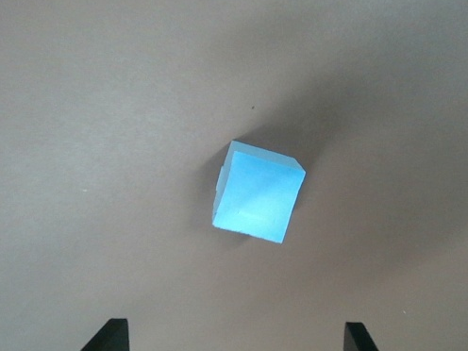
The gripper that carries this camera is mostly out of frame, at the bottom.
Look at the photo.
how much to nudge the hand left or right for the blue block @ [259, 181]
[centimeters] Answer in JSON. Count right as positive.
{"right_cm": 1.0}
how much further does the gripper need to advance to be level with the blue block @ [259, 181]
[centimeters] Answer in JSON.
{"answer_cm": 11.7}
